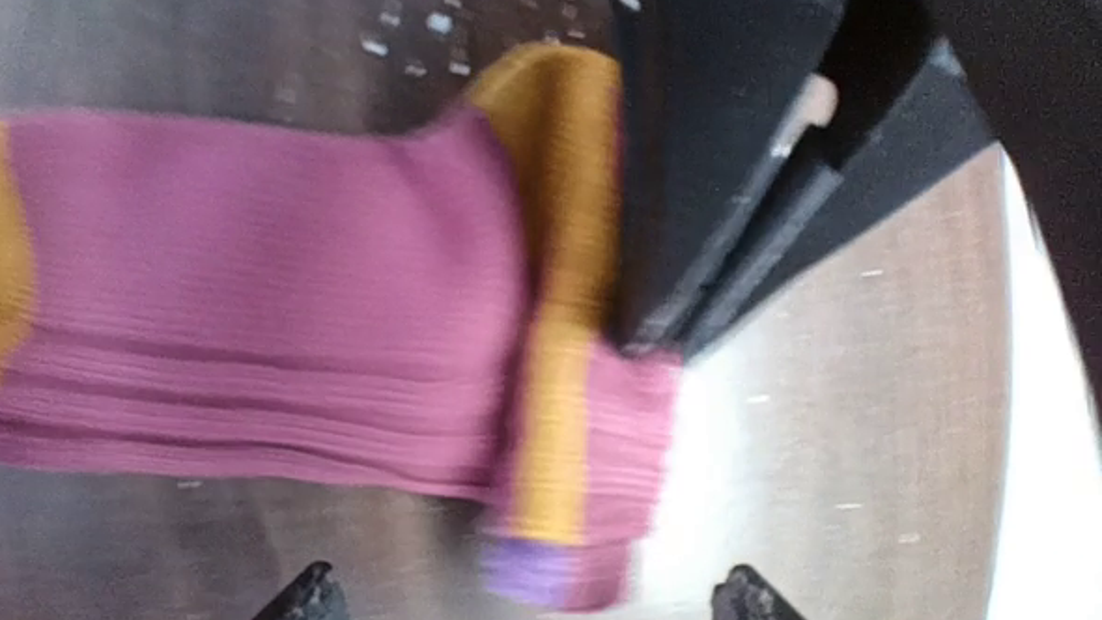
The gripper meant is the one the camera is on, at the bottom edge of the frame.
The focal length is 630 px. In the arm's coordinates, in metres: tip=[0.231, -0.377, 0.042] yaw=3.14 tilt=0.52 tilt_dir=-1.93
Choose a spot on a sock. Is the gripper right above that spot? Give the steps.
Sock: pixel (150, 294)
Going straight down, the gripper lands at: (513, 569)
Offset right in the image ~ -0.069 m
Offset up in the image ~ 0.050 m
Image right, in the arm's axes = (cos(yaw), sin(yaw)) = (cos(3.14), sin(3.14)) = (-1.000, 0.002)
Image up, in the arm's axes = (-sin(yaw), cos(yaw)) = (-0.002, -1.000)
Move = offset right * image right + offset up * image up = -0.069 * (-1.000, 0.002) + 0.050 * (-0.002, -1.000) = (0.069, -0.050) m
Target = tip + move = (0.231, -0.377) + (0.069, -0.050) = (0.300, -0.427) m
Distance to move = sqrt(0.069**2 + (-0.050)**2) = 0.085 m
Lined up (within 0.02 m)? 0.085 >= 0.02, so no
